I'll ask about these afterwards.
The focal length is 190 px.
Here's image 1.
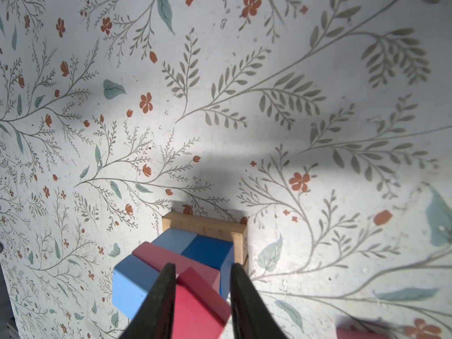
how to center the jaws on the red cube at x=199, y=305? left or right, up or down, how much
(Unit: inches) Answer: left: 0.0; down: 0.3
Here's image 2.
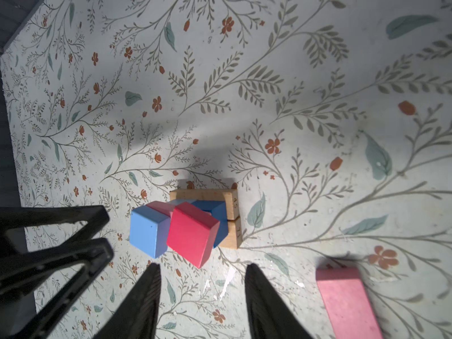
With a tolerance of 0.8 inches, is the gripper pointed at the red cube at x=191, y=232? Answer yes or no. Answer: Yes.
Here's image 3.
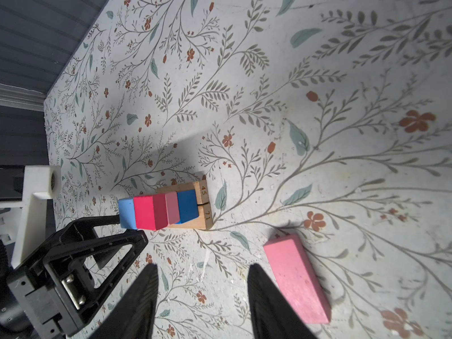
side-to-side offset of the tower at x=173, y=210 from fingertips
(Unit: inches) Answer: left: 1.1
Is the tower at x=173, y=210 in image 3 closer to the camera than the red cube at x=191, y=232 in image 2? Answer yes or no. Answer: No.
